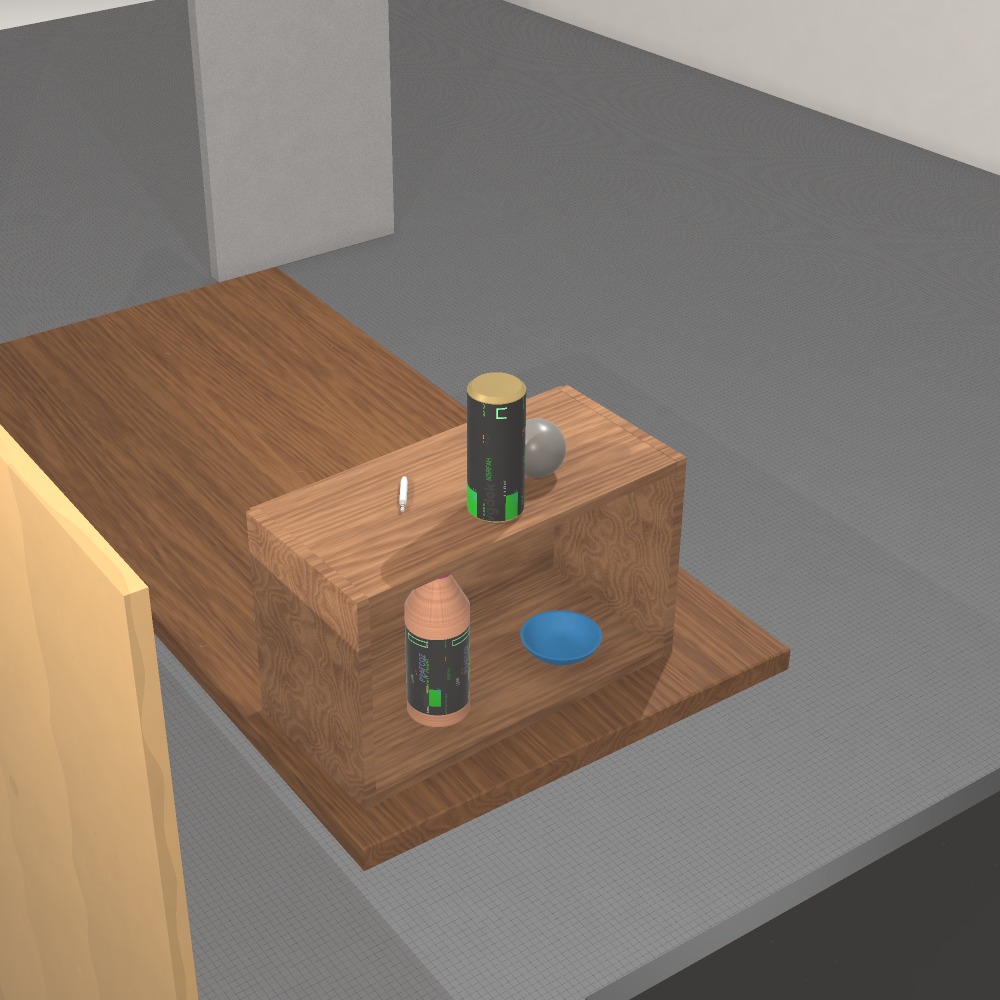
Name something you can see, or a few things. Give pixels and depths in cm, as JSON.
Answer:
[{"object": "can", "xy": [496, 447], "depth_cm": 161.6}, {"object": "ball", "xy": [543, 448], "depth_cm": 169.6}]

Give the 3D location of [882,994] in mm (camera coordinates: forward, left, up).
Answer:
(1583, -335, -433)

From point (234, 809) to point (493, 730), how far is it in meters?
1.200

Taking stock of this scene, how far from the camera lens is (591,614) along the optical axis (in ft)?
6.332

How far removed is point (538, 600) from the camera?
1.950 metres

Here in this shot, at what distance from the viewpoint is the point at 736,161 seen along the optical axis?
508.5 cm

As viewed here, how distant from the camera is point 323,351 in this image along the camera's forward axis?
244.1 centimetres

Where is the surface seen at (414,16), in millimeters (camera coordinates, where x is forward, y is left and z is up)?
(6116, 289, 1635)

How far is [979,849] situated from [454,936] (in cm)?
122.9

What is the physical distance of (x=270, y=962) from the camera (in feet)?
8.528

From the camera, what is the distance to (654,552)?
6.035 feet

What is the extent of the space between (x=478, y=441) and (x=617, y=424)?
9.50 inches

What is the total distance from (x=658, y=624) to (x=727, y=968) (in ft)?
1.731

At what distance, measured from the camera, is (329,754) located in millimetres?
1715

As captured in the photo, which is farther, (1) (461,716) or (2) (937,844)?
(1) (461,716)

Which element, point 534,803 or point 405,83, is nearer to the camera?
point 534,803

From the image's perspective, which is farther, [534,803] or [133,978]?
[534,803]

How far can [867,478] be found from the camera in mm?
3698
